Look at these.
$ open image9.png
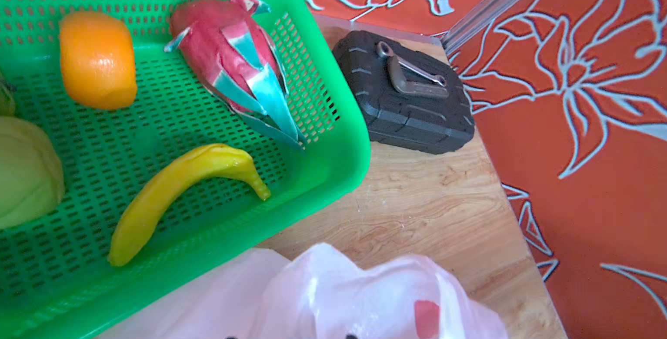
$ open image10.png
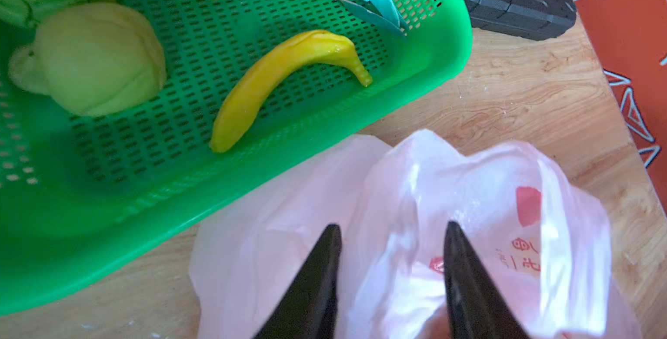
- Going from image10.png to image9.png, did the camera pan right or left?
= right
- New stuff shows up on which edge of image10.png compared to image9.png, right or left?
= left
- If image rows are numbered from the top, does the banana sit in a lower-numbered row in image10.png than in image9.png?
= yes
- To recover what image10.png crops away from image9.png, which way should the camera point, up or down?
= up
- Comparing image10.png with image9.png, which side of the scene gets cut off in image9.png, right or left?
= left
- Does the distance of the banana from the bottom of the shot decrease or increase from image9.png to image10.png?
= increase
